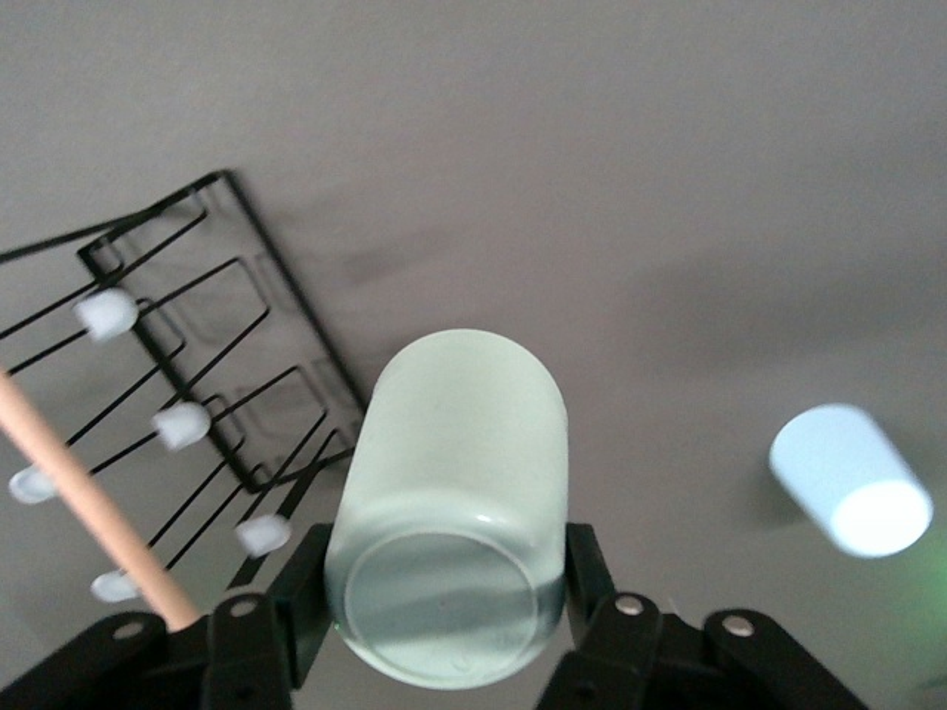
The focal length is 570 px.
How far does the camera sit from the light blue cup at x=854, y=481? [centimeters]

35.4 cm

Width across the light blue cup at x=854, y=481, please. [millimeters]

73 mm

